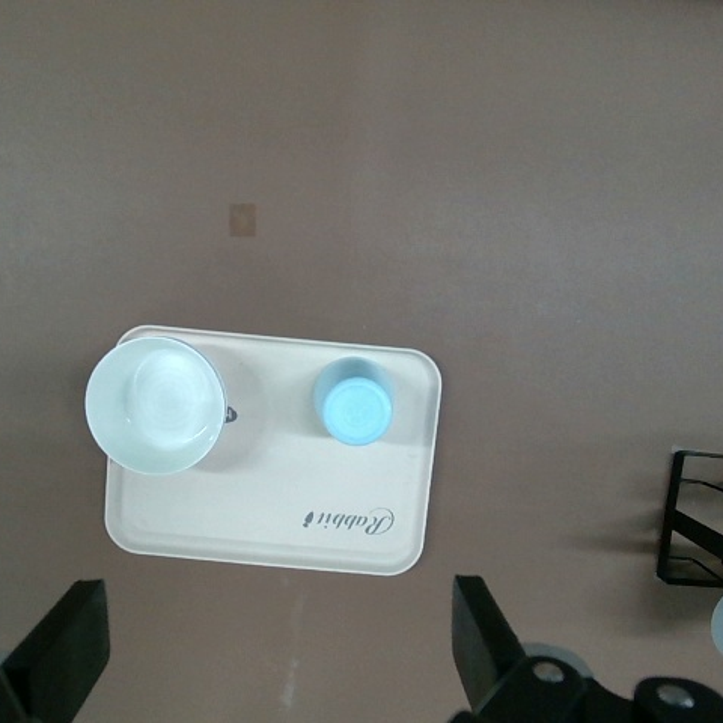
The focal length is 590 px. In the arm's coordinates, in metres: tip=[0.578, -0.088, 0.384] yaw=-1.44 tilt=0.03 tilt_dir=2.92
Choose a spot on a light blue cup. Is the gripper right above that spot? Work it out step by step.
Light blue cup: pixel (353, 387)
Spot straight below the gripper: (313, 387)
Error right in the picture: about 0.034 m
Error up in the picture: about 0.011 m
Picture right, in the arm's axes = (cos(yaw), sin(yaw)) = (cos(-1.44), sin(-1.44)) = (0.130, -0.991)
Picture up, in the arm's axes = (-sin(yaw), cos(yaw)) = (0.991, 0.130)
Move = error right * picture right + error up * picture up = 0.034 * (0.130, -0.991) + 0.011 * (0.991, 0.130) = (0.015, -0.032) m
Target = tip + move = (0.578, -0.088) + (0.015, -0.032) = (0.593, -0.120) m
Length of the move = sqrt(0.015^2 + (-0.032)^2) = 0.035 m
Lined up (within 0.02 m)? 0.035 >= 0.02, so no
